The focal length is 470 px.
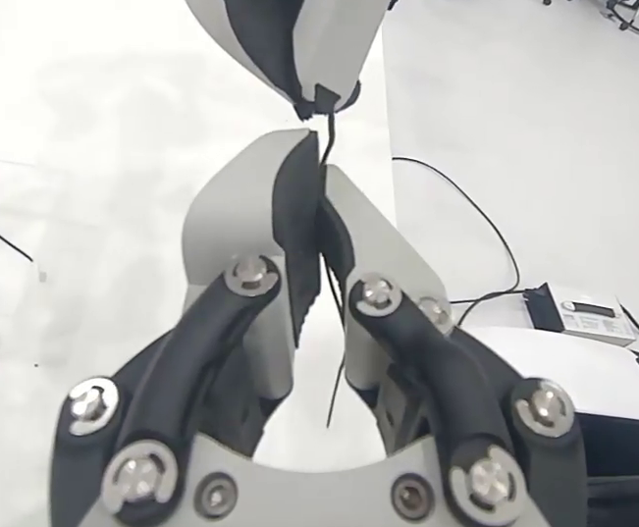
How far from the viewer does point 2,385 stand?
0.773 ft

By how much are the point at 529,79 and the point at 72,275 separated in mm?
2335

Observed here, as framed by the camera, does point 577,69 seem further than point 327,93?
Yes

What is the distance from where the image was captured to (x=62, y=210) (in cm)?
29.3

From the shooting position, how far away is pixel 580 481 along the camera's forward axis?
0.071 metres

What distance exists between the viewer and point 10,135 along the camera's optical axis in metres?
0.305

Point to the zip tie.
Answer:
(331, 128)

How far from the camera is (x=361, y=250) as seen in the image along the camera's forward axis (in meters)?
0.098

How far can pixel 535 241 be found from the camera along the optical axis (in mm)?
1508

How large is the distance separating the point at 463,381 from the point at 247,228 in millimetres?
45

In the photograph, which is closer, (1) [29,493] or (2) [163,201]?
(1) [29,493]

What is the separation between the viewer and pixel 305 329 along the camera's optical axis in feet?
1.033

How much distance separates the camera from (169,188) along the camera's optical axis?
1.089 ft

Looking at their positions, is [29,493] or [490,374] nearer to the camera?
[490,374]

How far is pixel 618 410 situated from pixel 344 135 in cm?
58.6

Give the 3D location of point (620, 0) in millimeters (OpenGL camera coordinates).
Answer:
(2199, 1869, -3079)

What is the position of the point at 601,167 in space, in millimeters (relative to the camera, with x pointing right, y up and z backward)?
(1163, 386, -1901)

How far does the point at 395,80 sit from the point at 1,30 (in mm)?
1584
